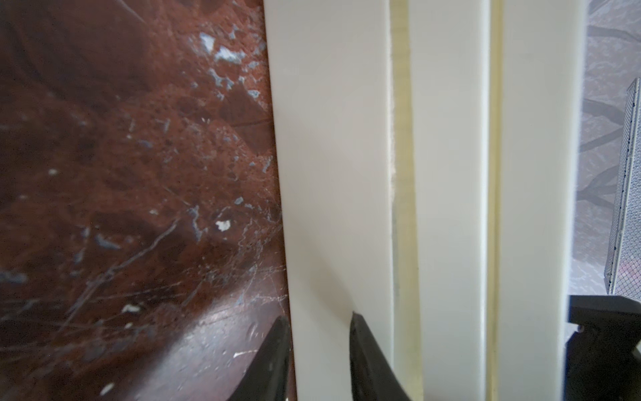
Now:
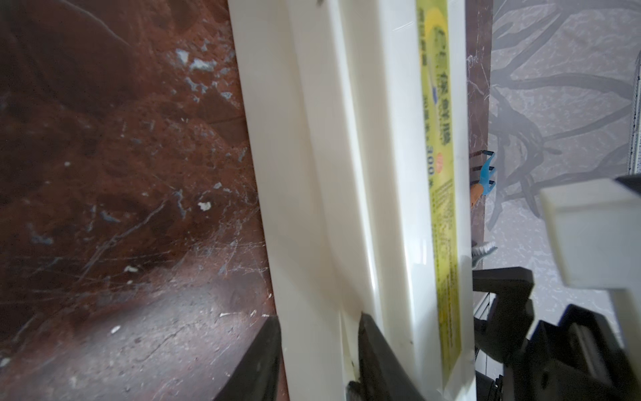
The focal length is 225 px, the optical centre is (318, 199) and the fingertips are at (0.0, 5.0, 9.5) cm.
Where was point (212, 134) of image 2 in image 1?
[236, 138]
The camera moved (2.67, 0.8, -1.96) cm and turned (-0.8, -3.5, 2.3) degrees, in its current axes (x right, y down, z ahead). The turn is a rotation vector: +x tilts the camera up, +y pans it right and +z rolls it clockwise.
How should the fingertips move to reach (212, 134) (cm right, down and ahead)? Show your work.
In image 1: (236, 138)
Lens distortion: small
Without the rotation = (236, 138) rotated by (0.8, 3.5, -2.3) degrees = (249, 139)
Disparity in x = 249 − 212 = 37 px
Pixels from centre = 249 − 318 = -69 px
Depth = (focal length × move right − pixels from centre × move ahead) / disparity = (225 × 2.67 − (-69) × (-1.96)) / 37 = (600.75 − 135.24) / 37 = 465.51 / 37 = 12.6 cm
Right of the camera ≈ -6.0 cm
Down from the camera ≈ -3.4 cm
From the fingertips = (right, down, depth) − fingertips = (-6.0, -3.4, 12.6) − (0.0, 5.0, 9.5) = (-6.0, -8.4, 3.1) cm
Would the fingertips close on that exact spot? no
